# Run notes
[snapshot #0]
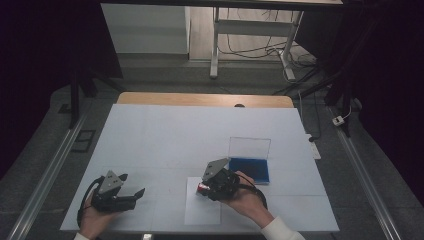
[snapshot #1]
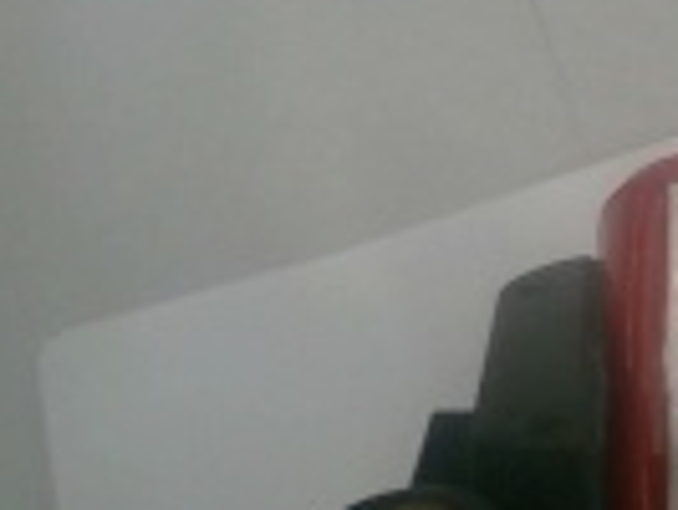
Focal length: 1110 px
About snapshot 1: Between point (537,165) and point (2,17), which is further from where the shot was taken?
Point (2,17)
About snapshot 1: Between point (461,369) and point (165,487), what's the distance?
1.8 inches
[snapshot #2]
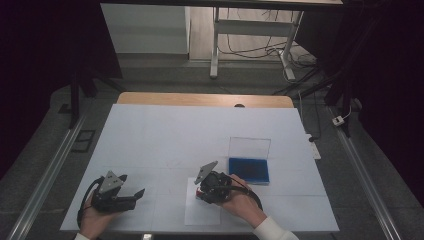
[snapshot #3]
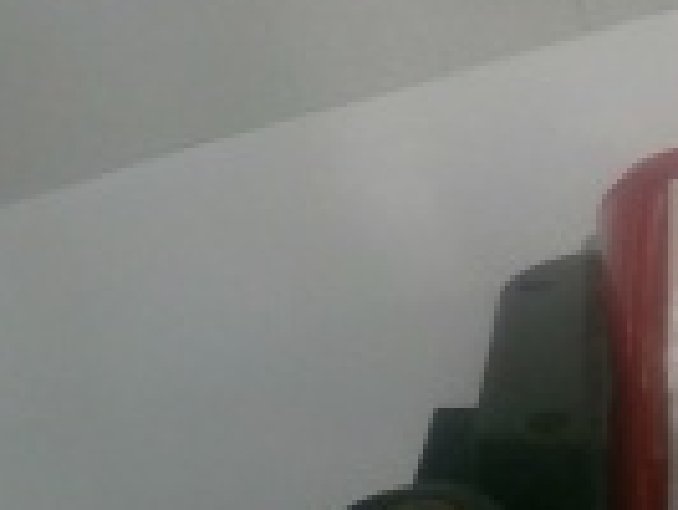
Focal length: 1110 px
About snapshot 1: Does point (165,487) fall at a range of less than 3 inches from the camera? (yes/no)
No
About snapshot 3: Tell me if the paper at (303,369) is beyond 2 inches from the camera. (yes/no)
Yes
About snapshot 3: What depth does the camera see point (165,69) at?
5.8 inches
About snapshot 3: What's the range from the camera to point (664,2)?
5.4 inches
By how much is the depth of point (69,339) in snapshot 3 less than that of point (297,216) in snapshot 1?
1.7 inches
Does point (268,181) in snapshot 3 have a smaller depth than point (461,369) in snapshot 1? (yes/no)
Yes
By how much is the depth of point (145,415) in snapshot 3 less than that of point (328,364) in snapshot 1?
1.3 inches
